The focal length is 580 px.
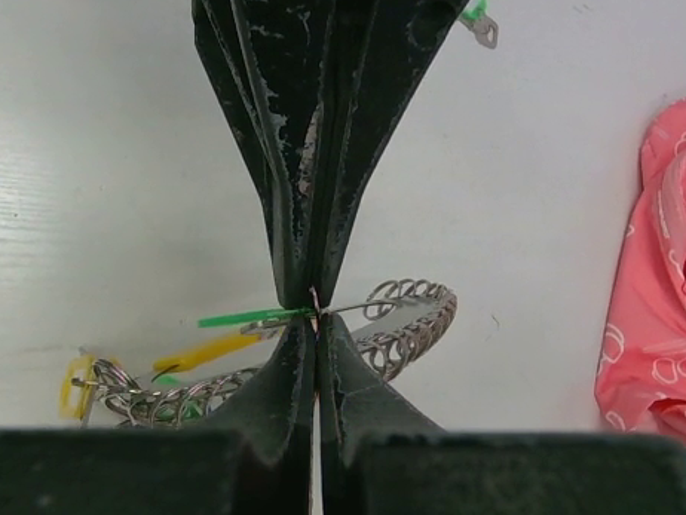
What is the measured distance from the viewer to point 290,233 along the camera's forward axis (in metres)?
0.13

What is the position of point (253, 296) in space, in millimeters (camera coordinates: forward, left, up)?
(289, 45, -19)

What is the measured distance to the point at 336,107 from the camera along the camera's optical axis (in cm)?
11.0

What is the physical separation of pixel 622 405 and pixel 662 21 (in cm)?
38.8

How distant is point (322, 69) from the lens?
103 mm

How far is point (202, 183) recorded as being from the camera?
288mm

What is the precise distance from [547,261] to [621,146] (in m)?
0.15

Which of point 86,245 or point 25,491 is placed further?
point 86,245

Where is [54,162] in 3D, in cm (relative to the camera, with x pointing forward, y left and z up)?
(25.5, 13.0, 4.3)

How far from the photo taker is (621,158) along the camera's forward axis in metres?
0.47

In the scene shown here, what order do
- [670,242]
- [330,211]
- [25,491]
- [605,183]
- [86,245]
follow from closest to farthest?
[25,491] → [330,211] → [86,245] → [670,242] → [605,183]

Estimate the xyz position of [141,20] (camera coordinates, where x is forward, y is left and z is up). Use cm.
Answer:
(29.0, 10.2, 12.1)

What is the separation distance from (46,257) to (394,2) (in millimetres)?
208

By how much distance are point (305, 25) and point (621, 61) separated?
19.56 inches

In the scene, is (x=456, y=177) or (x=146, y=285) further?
(x=456, y=177)

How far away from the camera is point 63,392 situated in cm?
23.8

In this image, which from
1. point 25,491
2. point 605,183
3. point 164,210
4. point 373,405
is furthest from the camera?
point 605,183

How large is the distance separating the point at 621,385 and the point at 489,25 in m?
0.27

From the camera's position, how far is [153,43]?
0.29m

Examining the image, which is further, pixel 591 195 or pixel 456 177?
pixel 591 195

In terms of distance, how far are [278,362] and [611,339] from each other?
0.36m

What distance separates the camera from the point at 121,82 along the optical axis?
27.8 cm

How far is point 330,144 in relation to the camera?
0.12 meters
